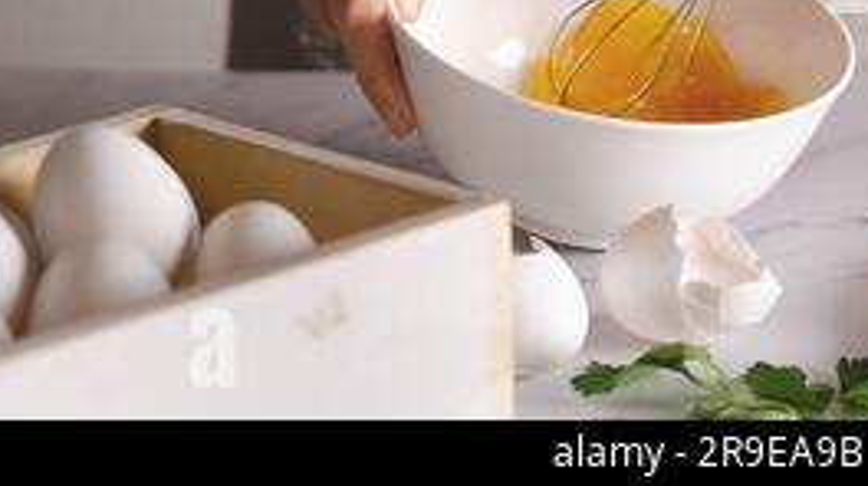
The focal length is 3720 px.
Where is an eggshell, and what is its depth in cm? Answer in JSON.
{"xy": [685, 277], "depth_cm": 138.7}
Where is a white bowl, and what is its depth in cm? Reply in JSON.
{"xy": [583, 146], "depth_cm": 144.9}
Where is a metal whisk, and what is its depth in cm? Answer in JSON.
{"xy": [665, 34], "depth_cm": 157.8}
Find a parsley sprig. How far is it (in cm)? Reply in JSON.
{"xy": [790, 382], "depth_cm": 134.3}
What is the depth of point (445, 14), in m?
1.603
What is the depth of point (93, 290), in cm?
120.4
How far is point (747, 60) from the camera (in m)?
1.593
